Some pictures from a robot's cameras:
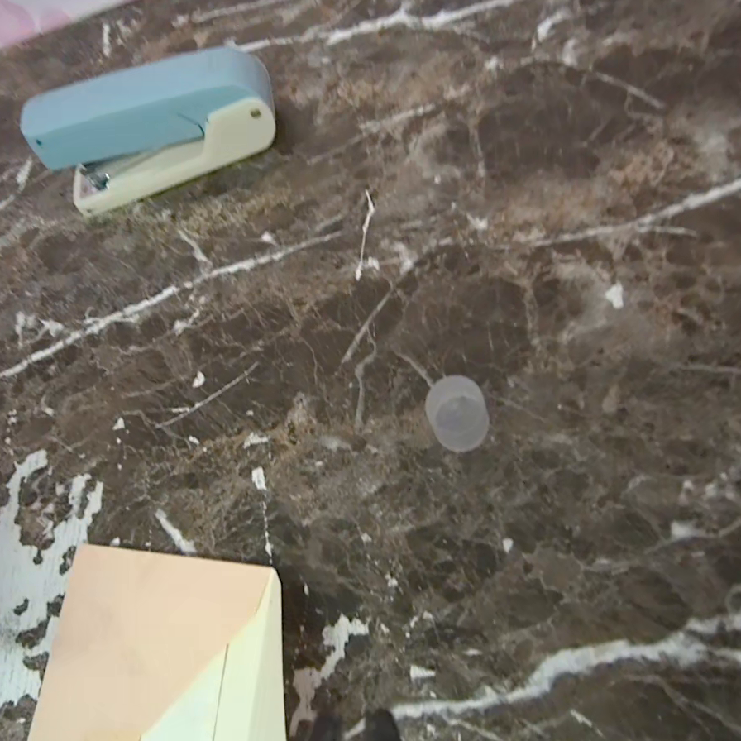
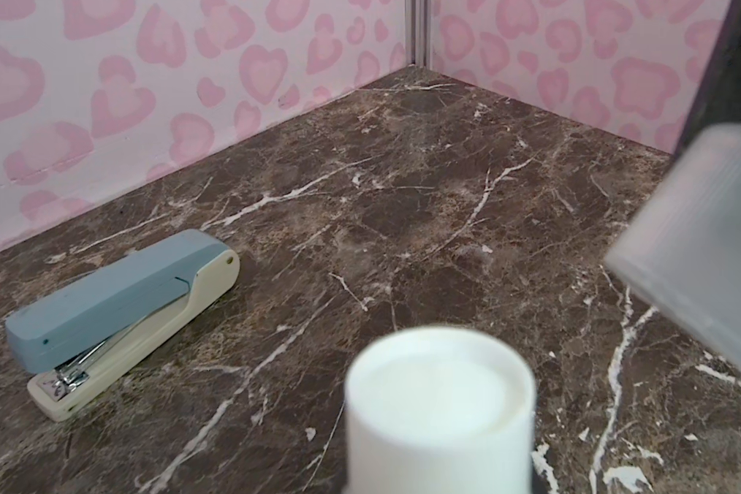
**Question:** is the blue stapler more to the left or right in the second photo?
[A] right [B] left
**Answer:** B

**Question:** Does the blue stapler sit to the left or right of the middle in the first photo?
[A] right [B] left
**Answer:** B

